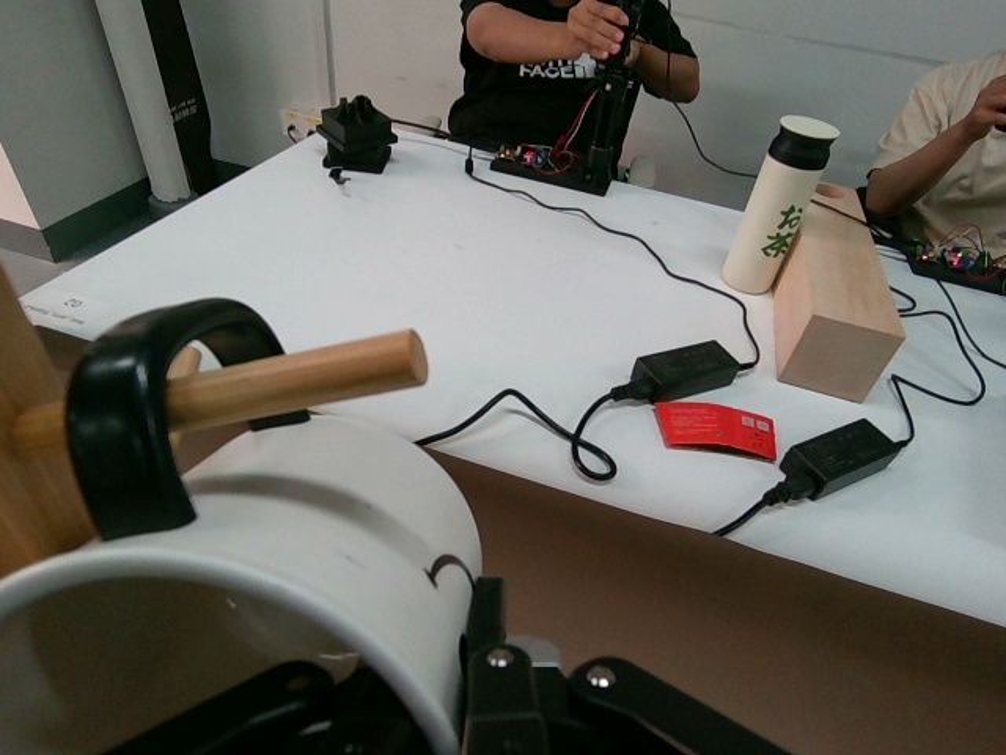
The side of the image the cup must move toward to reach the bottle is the right.
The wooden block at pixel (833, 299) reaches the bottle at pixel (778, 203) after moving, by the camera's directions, 1.8 centimetres to the left, 12.9 centimetres up and 9.0 centimetres forward.
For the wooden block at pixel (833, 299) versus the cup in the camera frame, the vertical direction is up.
